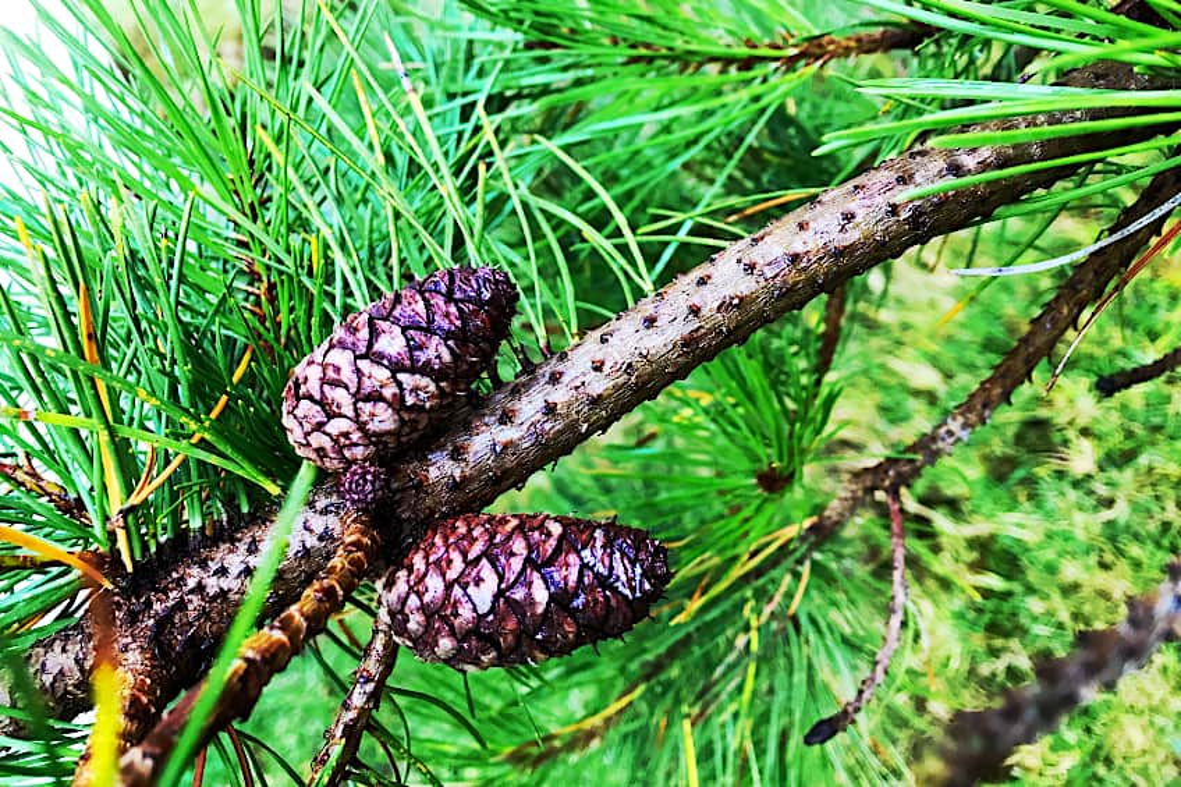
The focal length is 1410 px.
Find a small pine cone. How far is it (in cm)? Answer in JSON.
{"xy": [518, 587], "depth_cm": 23.8}
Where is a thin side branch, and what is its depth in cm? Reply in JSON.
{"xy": [887, 640], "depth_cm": 32.9}
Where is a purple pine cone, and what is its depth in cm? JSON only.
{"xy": [397, 365], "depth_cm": 25.1}
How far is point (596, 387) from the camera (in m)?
0.262
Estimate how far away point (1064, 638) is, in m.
0.430
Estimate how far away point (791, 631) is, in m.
0.395
